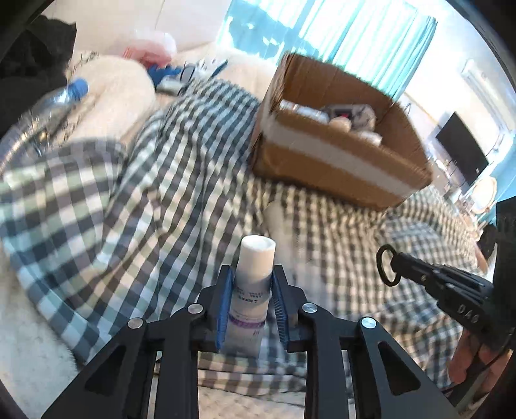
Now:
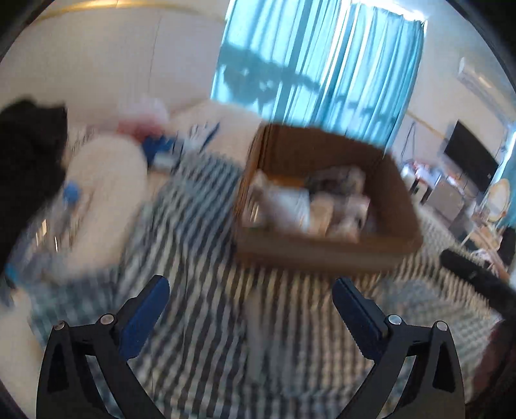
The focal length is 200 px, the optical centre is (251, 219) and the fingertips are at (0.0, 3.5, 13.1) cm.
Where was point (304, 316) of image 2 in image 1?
[326, 232]
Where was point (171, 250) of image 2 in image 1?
[186, 148]
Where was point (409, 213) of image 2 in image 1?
[419, 149]
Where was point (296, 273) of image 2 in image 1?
[313, 193]
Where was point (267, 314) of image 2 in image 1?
[291, 224]
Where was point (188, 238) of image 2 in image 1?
[204, 140]
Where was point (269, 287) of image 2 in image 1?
[289, 199]
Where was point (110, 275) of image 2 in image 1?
[121, 146]
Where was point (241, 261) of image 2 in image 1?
[258, 171]
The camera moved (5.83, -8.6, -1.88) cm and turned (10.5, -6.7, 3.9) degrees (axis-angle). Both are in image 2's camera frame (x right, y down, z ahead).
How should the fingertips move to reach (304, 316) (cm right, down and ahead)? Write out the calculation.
In image 1: (326, 232)
Lens distortion: significant, but it mostly cancels in the depth
With the camera's turn undone = (326, 232) rotated by (-10.5, 6.7, -3.9) degrees = (359, 265)
Shift in x = 359 - 304 = 55 px
Pixels from centre = 359 - 251 = 108 px
Depth = (focal length * move right - pixels from centre * move ahead) / shift = (200 * 5.83 - 108 * (-1.88)) / 55 = (1166 - (-203.04)) / 55 = 1369.04 / 55 = 24.9 cm
Right of the camera: about 7.5 cm
Down from the camera: about 13.6 cm
Offset = (right, down, depth) - fingertips = (7.5, 13.6, 24.9) - (0.0, 3.5, 13.1) = (7.5, 10.1, 11.8) cm
Between the fingers? no
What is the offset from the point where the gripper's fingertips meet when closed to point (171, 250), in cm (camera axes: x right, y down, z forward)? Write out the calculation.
In image 1: (186, 148)
Lens distortion: too large to triangulate
Depth by eye: about 27.4 cm
Right of the camera: about -11.7 cm
Down from the camera: about 4.6 cm
Offset = (right, down, depth) - fingertips = (-11.7, 4.6, 27.4) - (0.0, 3.5, 13.1) = (-11.7, 1.1, 14.3) cm
Between the fingers? no
